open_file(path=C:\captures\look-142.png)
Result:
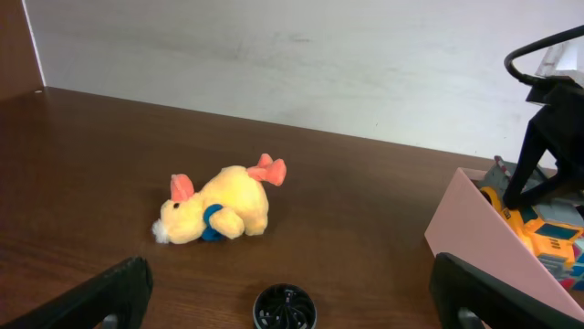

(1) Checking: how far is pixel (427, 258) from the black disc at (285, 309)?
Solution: Roughly 19.5 cm in a straight line.
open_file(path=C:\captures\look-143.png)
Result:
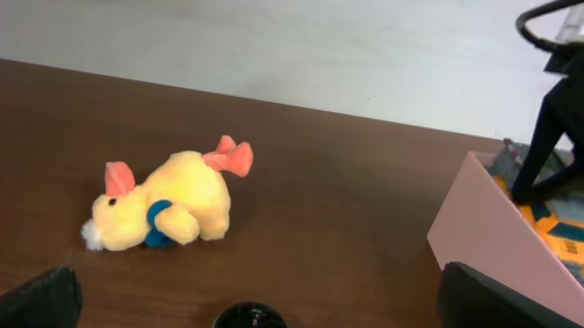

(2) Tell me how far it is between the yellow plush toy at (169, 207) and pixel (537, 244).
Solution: It's about 26.1 cm.
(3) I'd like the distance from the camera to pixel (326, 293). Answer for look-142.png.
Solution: 28.6 cm or so.
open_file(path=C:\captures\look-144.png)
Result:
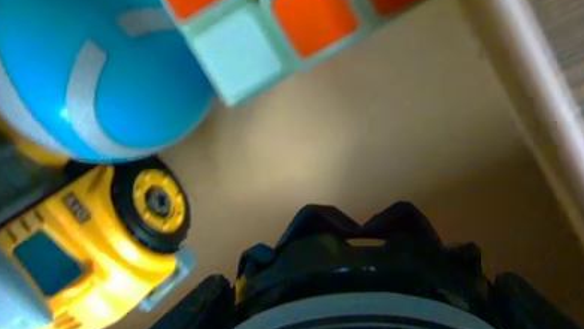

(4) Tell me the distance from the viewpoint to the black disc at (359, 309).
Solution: Roughly 7.4 cm.
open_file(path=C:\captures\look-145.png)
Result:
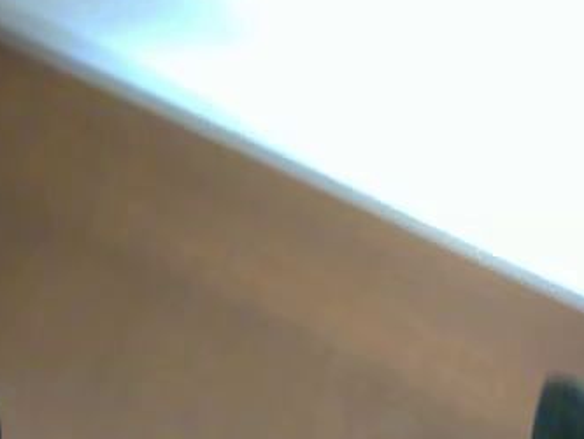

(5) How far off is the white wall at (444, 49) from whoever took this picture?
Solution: I'd estimate 39.9 cm.
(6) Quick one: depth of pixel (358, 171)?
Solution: Approximately 54.5 cm.
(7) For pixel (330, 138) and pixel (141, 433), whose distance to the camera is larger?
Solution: That's pixel (330, 138).
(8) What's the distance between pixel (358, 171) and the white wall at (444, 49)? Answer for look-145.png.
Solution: Straight line: 16.8 cm.
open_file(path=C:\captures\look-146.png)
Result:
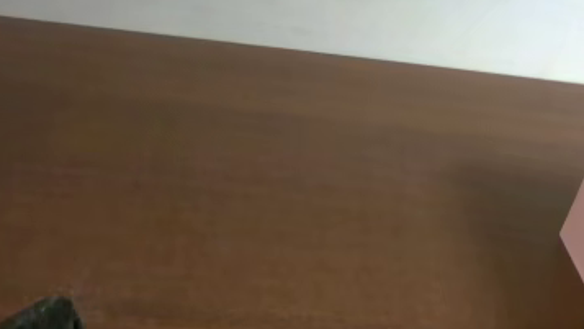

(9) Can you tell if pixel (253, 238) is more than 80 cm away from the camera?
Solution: No
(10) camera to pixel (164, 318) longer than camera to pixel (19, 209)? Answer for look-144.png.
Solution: No
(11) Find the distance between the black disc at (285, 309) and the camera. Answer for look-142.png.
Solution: 23.7 cm, roughly.
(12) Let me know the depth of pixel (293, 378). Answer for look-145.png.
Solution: The camera is 47.4 cm from pixel (293, 378).
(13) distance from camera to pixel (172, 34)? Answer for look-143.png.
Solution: It's roughly 55.6 cm from the lens.
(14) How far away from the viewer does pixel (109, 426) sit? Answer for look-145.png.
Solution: I'd say 43.2 cm.
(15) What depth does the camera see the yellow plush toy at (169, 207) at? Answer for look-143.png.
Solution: It's 29.8 cm away.
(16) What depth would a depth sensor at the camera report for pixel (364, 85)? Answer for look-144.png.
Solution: 15.7 cm, roughly.
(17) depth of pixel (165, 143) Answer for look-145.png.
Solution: Maybe 56.2 cm.
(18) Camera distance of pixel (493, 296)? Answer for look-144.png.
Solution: Maybe 8.4 cm.
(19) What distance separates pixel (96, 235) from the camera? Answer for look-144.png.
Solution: Pixel (96, 235) sits about 14.8 cm away.
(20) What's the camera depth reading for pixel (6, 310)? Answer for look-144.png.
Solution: Roughly 13.3 cm from the viewpoint.
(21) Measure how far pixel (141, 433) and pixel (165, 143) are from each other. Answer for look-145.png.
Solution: Straight line: 27.1 cm.
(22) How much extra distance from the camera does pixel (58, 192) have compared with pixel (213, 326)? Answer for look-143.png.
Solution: The gap is 10.4 cm.
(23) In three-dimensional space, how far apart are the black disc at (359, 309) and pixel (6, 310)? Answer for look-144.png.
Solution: About 9.9 cm, straight-line.
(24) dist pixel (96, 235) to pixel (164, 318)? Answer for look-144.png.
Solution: Around 7.8 cm, point to point.
